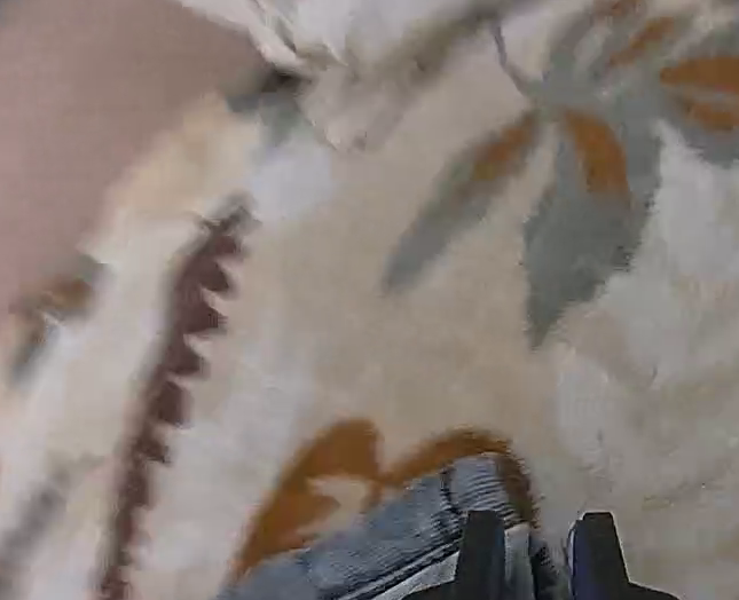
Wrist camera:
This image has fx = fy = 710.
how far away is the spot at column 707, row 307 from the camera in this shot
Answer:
I'd estimate 15.3 cm.
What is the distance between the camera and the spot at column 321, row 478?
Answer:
Looks like 21.0 cm.
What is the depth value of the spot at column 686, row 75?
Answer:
18.8 cm or so.
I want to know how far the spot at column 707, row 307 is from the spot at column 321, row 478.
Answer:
12.3 cm or so.
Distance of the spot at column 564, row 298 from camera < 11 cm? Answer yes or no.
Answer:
no
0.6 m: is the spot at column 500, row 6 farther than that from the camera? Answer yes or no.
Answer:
no
